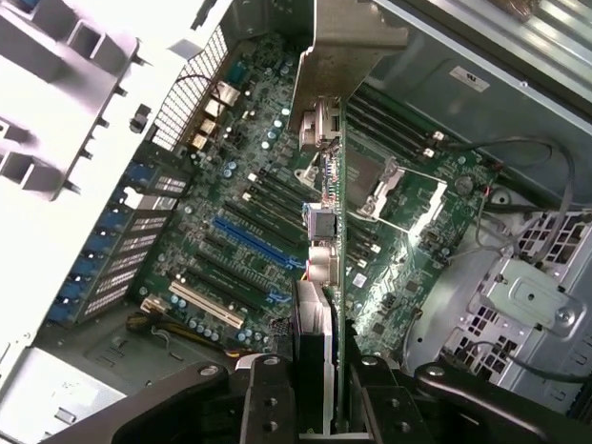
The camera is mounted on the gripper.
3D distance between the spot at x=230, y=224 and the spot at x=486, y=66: 27 cm.
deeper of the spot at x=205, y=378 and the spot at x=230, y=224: The spot at x=230, y=224.
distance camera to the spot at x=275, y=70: 40 cm.
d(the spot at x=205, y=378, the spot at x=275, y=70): 36 cm.
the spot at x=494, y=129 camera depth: 35 cm.
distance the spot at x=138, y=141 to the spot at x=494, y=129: 31 cm.
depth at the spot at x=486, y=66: 26 cm.
